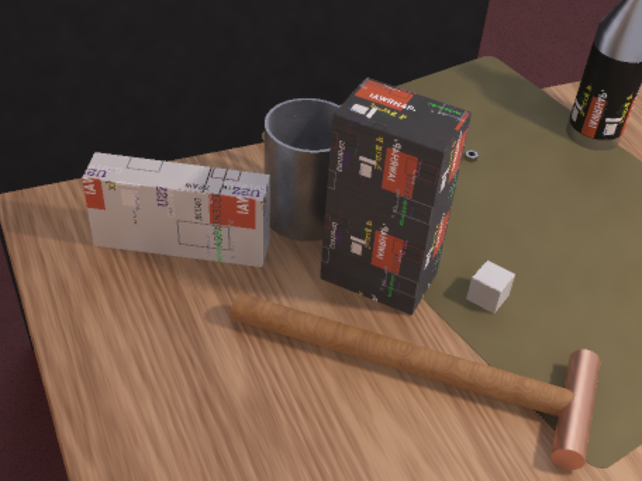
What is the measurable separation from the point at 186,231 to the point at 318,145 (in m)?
0.166

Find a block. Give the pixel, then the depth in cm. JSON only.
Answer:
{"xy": [490, 286], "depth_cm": 79.0}

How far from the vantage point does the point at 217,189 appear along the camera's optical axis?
78.5 cm

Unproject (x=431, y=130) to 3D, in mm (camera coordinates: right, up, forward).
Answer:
(87, 87, 692)

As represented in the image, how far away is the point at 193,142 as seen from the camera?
138.8cm

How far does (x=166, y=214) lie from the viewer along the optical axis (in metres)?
0.803

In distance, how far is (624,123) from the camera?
3.247ft

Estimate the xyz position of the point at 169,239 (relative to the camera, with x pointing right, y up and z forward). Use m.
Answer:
(-0.141, 0.000, 0.825)

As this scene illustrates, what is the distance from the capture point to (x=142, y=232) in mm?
823

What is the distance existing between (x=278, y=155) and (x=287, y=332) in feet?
0.544

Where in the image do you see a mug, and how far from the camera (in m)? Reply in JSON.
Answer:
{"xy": [299, 168], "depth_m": 0.804}

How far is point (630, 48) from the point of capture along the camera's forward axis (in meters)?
0.917

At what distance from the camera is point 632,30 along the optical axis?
0.911 meters

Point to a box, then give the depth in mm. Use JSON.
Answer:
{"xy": [390, 191], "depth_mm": 721}

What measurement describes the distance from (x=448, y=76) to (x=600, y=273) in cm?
36.2

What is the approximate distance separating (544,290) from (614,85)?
26.6cm

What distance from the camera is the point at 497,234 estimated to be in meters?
0.889
